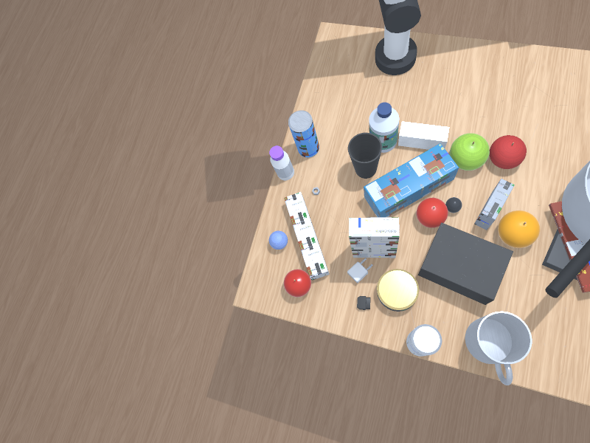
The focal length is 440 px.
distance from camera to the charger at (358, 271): 949 millimetres
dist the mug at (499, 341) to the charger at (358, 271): 307 millimetres
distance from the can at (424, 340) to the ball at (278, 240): 372 millimetres
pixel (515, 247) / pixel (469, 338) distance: 211 millimetres
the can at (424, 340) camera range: 780 millimetres
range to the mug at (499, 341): 877 millimetres
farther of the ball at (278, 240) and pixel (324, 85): pixel (324, 85)
